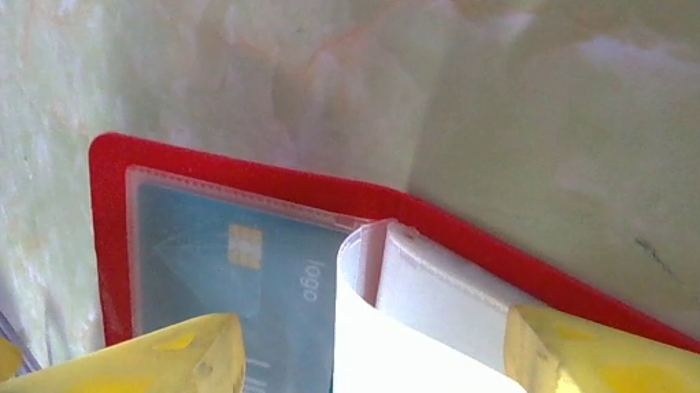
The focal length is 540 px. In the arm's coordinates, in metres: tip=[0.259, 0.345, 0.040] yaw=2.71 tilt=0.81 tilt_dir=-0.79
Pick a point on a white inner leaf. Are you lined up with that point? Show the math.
White inner leaf: pixel (429, 373)
Going straight down, the gripper lands at: (422, 307)
Error right in the picture ≈ 0.003 m
Error up in the picture ≈ -0.012 m
Picture right, in the arm's axes = (cos(yaw), sin(yaw)) = (cos(2.71), sin(2.71)) = (-0.908, 0.418)
Picture up, in the arm's axes = (-sin(yaw), cos(yaw)) = (-0.418, -0.908)
Move = error right * picture right + error up * picture up = 0.003 * (-0.908, 0.418) + (-0.012) * (-0.418, -0.908) = (0.002, 0.012) m
Goal = tip + move = (0.259, 0.345) + (0.002, 0.012) = (0.261, 0.357) m
Length of the move = sqrt(0.002^2 + 0.012^2) = 0.012 m
Lined up (within 0.02 m)? 0.012 < 0.02, so yes
